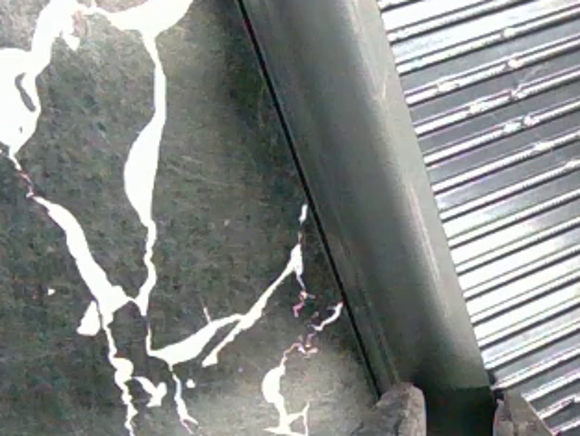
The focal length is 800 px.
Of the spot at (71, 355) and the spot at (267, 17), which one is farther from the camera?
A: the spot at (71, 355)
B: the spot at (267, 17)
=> A
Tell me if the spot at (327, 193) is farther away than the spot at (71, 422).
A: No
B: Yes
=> A
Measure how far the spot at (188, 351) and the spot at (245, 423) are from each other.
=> 24 mm
